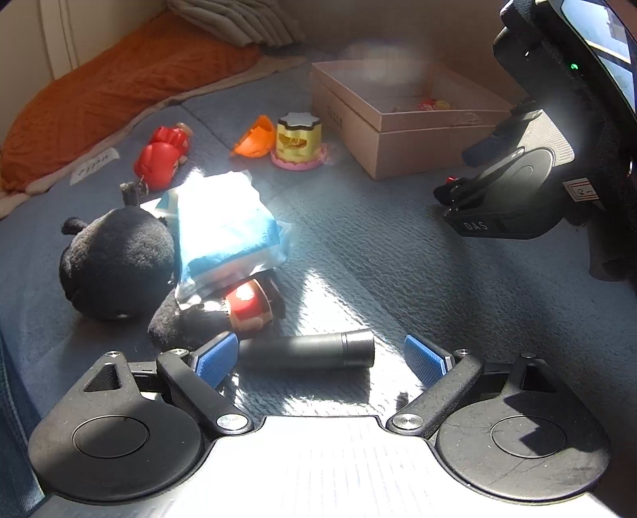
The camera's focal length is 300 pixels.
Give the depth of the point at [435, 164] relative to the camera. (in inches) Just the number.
10.7
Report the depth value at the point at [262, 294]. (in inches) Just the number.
6.7
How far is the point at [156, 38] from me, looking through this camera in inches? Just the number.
18.1
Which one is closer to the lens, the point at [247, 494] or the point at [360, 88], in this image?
point at [247, 494]
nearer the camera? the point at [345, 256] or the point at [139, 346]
point at [139, 346]
